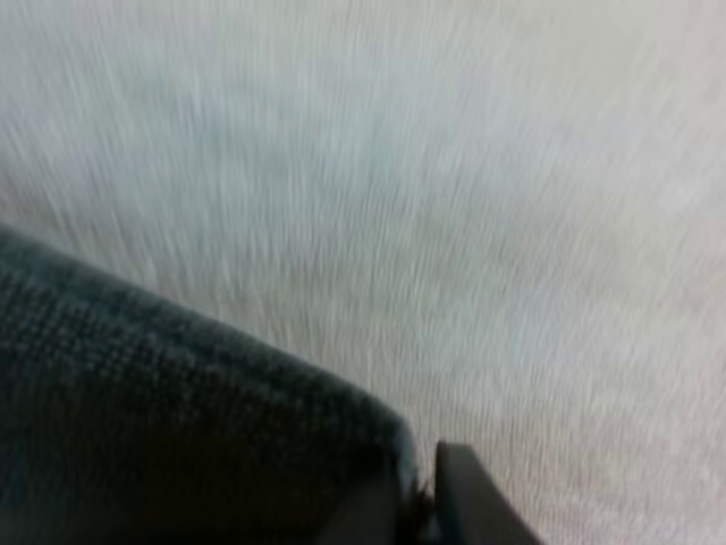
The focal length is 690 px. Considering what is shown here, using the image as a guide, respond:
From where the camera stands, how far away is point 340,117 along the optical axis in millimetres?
260

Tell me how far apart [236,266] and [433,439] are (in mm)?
99

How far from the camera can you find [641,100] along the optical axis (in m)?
0.308

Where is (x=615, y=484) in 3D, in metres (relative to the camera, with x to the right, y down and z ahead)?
(0.101, 0.083, 0.287)

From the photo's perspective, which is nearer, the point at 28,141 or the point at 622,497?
the point at 28,141

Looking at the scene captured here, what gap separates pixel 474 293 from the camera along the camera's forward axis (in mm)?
274

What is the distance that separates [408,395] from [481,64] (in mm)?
136

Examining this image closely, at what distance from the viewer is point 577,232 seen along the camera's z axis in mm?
292

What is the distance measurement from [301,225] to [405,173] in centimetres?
4.7

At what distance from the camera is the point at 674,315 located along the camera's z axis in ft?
1.001

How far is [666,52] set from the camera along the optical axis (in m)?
0.315

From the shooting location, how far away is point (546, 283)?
0.286 metres

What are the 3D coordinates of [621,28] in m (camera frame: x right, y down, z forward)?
(0.110, -0.112, 0.307)

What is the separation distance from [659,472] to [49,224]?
0.256 meters

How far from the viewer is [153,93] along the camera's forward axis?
23.7cm

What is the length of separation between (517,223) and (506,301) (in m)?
0.033

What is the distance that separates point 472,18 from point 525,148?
0.056 metres

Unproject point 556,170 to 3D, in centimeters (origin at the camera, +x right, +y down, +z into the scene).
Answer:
(7.8, -4.7, 29.1)

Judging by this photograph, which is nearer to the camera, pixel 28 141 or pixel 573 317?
pixel 28 141

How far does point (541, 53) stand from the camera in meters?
0.292
